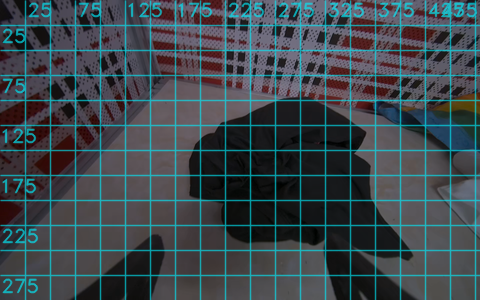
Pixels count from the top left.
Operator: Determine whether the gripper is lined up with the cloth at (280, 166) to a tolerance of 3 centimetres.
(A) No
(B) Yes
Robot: (A) No
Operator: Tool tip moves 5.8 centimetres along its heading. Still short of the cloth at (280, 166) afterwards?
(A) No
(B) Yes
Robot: (B) Yes
